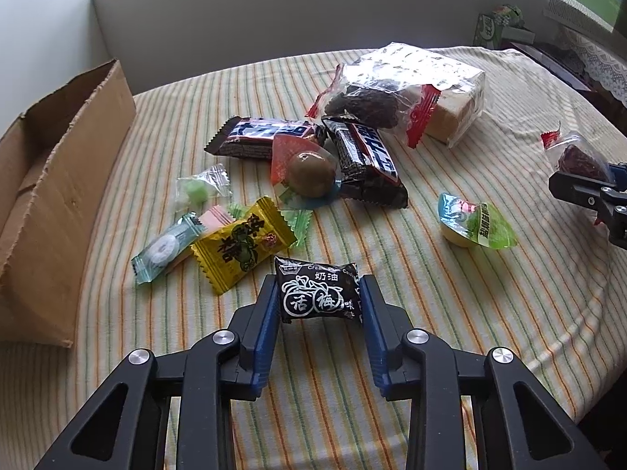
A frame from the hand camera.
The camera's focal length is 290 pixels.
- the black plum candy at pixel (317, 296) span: 3.1 cm.
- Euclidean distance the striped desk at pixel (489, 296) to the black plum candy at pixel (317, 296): 8.9 cm.
